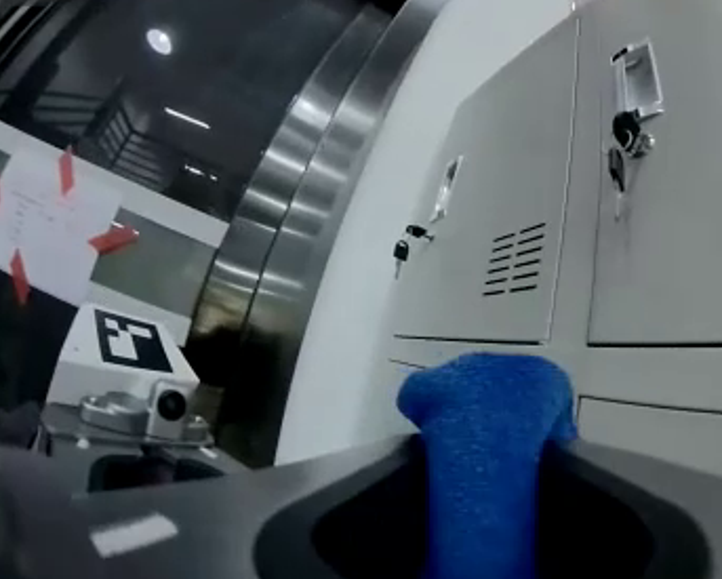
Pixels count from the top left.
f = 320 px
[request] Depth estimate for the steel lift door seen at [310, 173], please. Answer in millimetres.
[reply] Roughly 463 millimetres
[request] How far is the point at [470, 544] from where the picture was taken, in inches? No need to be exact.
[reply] Roughly 3 inches
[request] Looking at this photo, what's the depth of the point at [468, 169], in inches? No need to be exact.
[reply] Roughly 15 inches
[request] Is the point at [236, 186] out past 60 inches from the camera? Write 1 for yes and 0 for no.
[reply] 0
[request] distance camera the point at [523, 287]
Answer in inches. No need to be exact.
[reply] Roughly 9 inches
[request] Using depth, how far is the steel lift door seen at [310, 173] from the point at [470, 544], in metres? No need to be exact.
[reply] Roughly 0.47 metres
